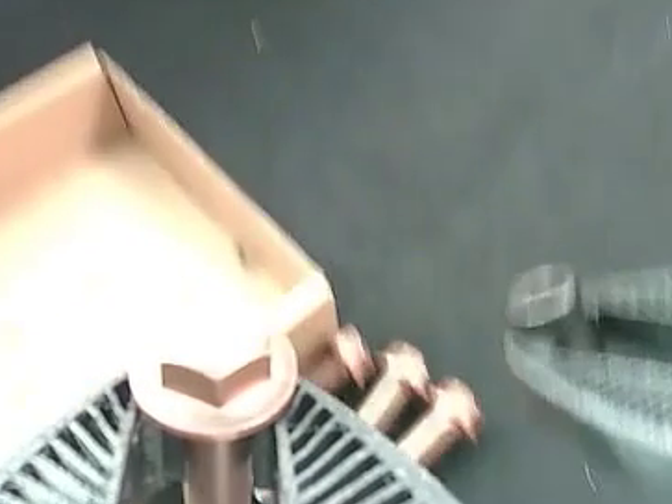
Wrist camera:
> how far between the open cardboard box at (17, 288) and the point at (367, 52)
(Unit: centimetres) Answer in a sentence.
It's about 18.8cm.
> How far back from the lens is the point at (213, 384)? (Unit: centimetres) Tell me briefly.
About 10.8cm.
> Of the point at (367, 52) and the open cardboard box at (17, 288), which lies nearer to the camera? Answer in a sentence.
The open cardboard box at (17, 288) is nearer.
